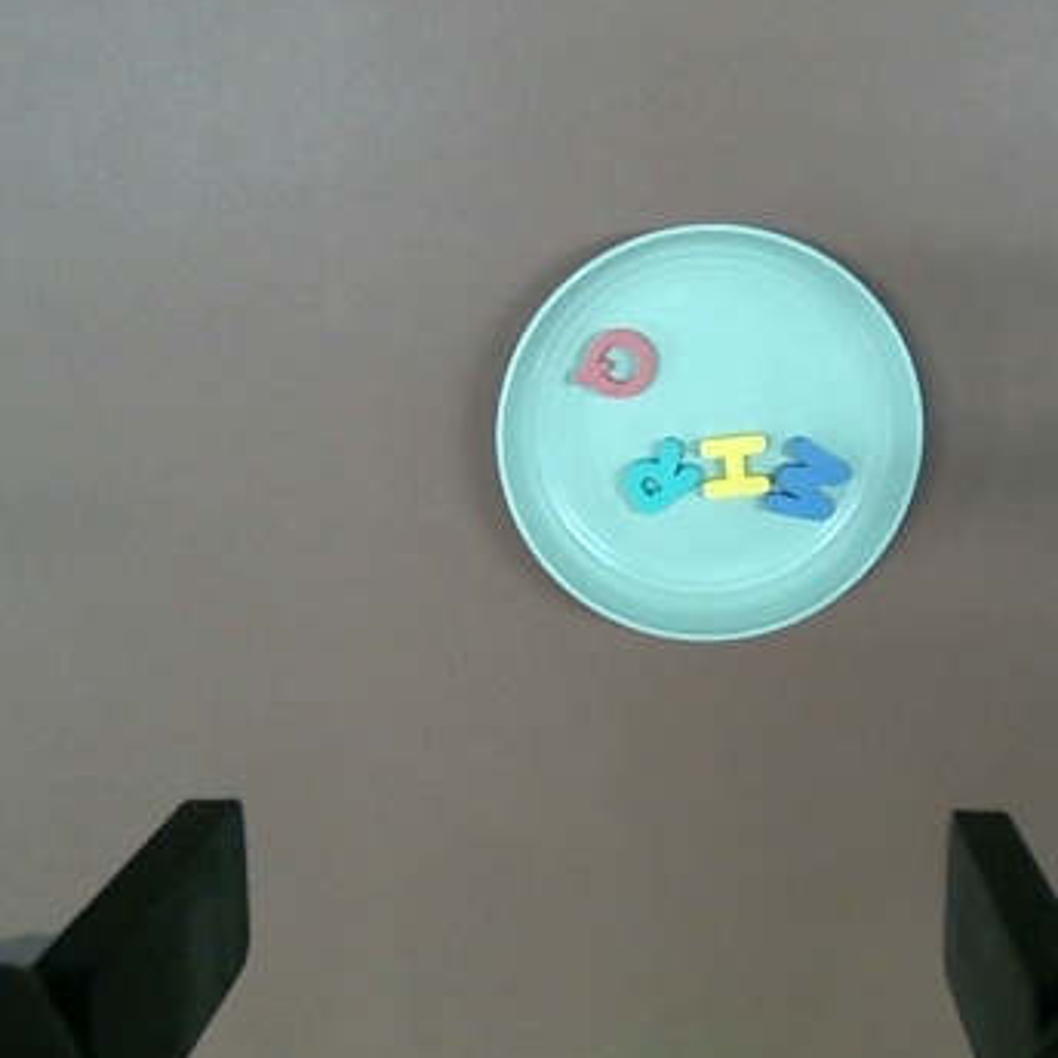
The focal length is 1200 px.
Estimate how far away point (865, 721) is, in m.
0.620
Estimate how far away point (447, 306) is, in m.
0.564
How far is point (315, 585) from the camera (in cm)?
59.1
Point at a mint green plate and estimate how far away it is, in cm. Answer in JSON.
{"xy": [776, 346], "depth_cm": 57.1}
